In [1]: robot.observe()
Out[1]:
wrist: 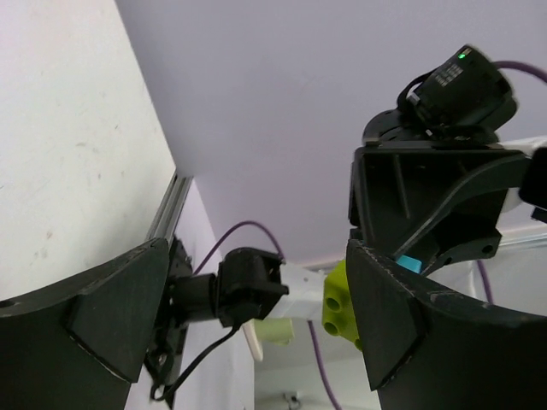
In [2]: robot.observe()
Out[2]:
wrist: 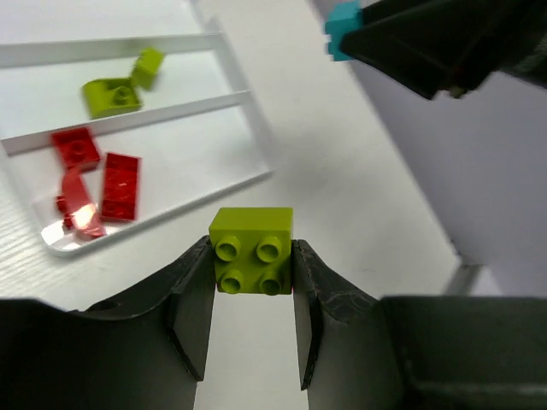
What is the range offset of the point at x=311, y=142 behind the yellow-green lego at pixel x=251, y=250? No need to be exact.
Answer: It's 14 in farther away.
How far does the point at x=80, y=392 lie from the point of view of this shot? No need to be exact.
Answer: Roughly 2 in from the viewpoint.
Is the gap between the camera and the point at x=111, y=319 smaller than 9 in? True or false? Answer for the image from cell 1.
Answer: True
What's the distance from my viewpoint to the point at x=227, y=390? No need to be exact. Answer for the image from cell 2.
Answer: Maybe 13 in.
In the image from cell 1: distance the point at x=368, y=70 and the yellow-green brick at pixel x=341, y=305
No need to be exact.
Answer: 21 in
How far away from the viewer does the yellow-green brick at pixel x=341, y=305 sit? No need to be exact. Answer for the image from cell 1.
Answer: About 6 in.
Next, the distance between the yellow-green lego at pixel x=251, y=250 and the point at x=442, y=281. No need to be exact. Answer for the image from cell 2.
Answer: Approximately 22 in.
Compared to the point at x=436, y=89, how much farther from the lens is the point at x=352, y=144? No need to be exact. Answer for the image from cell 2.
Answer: My estimate is 12 in.
